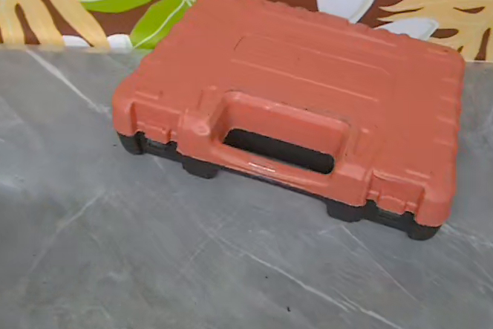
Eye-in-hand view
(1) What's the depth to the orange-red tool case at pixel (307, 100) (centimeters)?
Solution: About 39.6 centimeters
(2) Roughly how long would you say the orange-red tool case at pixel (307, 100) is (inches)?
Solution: About 10.2 inches
